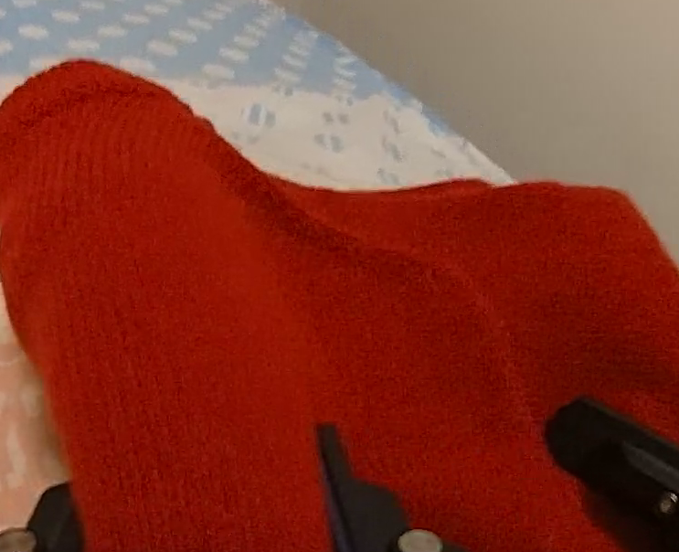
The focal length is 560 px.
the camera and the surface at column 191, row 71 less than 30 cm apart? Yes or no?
No.
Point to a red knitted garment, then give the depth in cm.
column 233, row 314, 10.2 cm
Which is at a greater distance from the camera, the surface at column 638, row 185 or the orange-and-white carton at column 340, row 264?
I can't see the orange-and-white carton here.
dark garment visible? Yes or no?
No.
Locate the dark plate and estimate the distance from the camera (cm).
I don't see a dark plate.
